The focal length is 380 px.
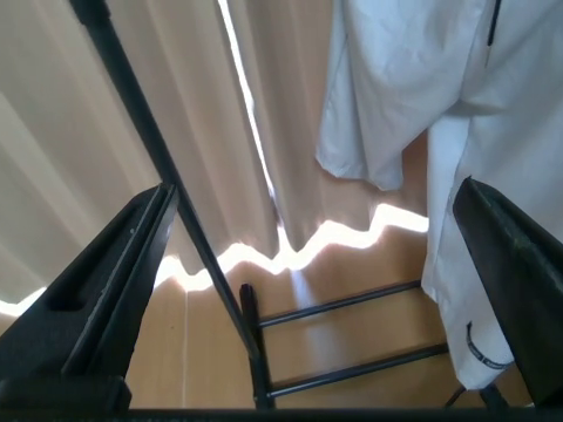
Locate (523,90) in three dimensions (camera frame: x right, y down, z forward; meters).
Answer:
(0.248, -0.123, 0.384)

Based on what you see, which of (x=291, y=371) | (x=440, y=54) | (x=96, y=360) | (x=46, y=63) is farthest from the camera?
(x=291, y=371)

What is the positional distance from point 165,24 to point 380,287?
2.221 ft

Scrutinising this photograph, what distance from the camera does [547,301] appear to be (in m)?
0.102

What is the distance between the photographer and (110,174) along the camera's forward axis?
776mm

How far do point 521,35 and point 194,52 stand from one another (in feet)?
1.518

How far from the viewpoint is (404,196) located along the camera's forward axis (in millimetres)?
904

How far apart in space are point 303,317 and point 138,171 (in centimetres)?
46.8

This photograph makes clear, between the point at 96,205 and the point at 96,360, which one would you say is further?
the point at 96,205

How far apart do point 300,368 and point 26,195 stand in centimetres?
66.8

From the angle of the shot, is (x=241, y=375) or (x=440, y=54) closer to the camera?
(x=440, y=54)

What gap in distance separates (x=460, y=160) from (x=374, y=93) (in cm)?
14.2

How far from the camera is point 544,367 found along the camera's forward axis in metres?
0.102

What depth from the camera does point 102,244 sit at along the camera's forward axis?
0.117 m

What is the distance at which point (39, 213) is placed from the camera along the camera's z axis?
2.701 ft

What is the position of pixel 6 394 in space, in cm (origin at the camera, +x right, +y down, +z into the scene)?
(-5.6, 3.8, 7.8)

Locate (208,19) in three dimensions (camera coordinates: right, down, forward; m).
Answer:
(-0.110, -0.286, 0.565)

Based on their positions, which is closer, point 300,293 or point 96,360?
point 96,360

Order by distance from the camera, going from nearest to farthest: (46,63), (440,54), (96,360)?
1. (96,360)
2. (440,54)
3. (46,63)

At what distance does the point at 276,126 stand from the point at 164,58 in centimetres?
22.1

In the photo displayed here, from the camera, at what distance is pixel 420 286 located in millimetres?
854

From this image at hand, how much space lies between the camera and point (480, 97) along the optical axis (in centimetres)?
41.0

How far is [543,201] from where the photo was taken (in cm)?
39.6
